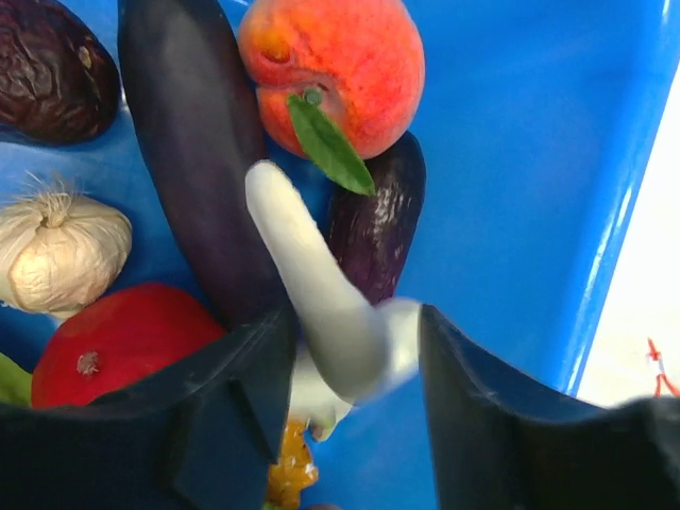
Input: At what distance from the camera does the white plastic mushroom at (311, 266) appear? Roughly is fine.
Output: The estimated depth of the white plastic mushroom at (311, 266) from the camera is 145 mm.
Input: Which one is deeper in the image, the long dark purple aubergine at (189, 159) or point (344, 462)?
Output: Between the long dark purple aubergine at (189, 159) and point (344, 462), the one that lies farther from the camera is point (344, 462).
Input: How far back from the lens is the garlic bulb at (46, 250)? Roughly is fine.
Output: In this image, the depth of the garlic bulb at (46, 250) is roughly 160 mm.
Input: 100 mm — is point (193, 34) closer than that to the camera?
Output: No
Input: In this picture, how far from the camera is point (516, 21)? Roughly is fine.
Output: The depth of point (516, 21) is 172 mm.
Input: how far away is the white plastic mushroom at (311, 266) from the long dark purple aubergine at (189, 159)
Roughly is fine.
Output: distance from the long dark purple aubergine at (189, 159) to the white plastic mushroom at (311, 266) is roughly 61 mm
